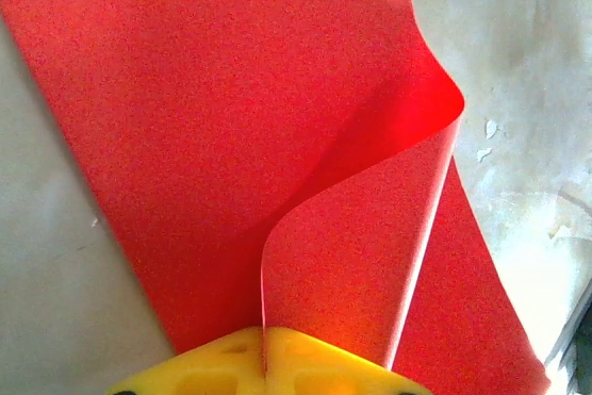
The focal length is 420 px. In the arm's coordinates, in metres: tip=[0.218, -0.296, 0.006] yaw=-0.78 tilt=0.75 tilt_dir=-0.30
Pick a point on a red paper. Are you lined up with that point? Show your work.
Red paper: at (248, 93)
Spot straight below the gripper: (259, 344)
Error right in the image ≈ -0.005 m
Error up in the image ≈ 0.056 m
Image right, in the arm's axes = (cos(yaw), sin(yaw)) = (cos(-0.78), sin(-0.78)) = (0.711, -0.703)
Image up, in the arm's axes = (-sin(yaw), cos(yaw)) = (0.703, 0.711)
Move = error right * image right + error up * image up = -0.005 * (0.711, -0.703) + 0.056 * (0.703, 0.711) = (0.036, 0.043) m
New position = tip + move = (0.218, -0.296) + (0.036, 0.043) = (0.254, -0.253) m
Distance to move = sqrt(0.036^2 + 0.043^2) = 0.056 m
Lined up (within 0.02 m)? 0.056 >= 0.02, so no
